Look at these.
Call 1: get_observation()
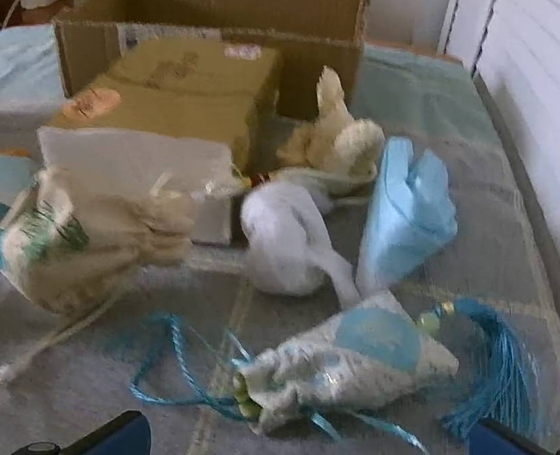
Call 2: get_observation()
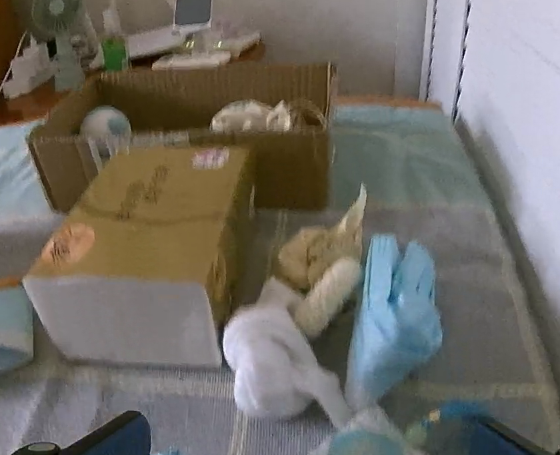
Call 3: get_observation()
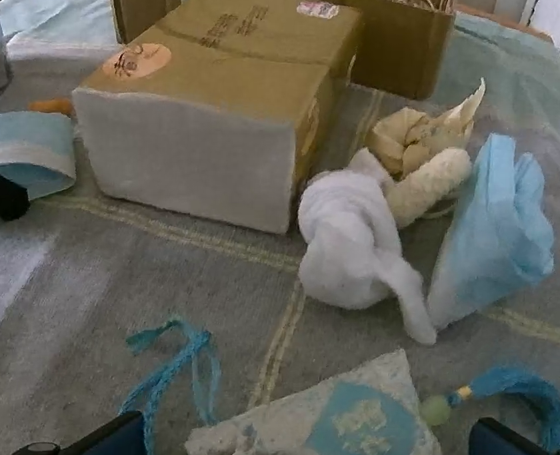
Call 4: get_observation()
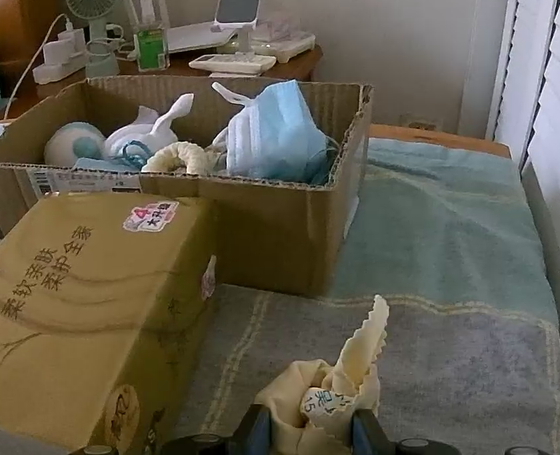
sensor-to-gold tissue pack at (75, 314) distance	6 in.
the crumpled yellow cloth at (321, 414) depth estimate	5 in.
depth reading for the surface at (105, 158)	12 in.
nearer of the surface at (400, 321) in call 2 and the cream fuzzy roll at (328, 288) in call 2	The surface at (400, 321) in call 2.
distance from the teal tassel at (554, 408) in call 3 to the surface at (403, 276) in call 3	3 in.
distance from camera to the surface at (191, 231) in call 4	8 in.
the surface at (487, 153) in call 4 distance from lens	15 in.
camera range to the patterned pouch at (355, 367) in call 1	6 in.
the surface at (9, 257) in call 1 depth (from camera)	7 in.
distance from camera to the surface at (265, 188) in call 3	8 in.
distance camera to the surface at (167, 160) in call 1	8 in.
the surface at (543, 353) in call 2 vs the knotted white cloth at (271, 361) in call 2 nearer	The knotted white cloth at (271, 361) in call 2.
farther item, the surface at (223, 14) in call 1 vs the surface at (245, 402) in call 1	The surface at (223, 14) in call 1.
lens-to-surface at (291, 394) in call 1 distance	6 in.
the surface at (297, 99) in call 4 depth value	11 in.
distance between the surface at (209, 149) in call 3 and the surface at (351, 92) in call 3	5 in.
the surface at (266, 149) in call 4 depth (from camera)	10 in.
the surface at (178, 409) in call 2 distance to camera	9 in.
